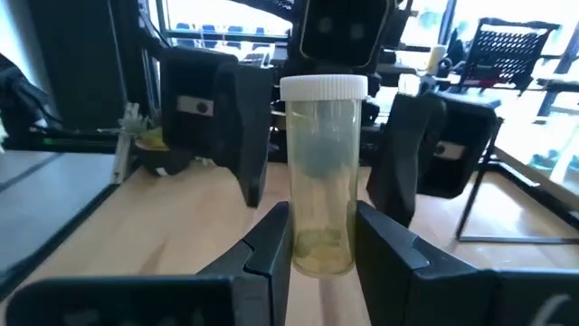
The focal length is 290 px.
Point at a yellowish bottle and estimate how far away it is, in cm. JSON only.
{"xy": [322, 177], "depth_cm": 8.9}
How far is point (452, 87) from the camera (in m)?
2.063
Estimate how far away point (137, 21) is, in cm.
47.5
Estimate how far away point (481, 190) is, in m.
0.537
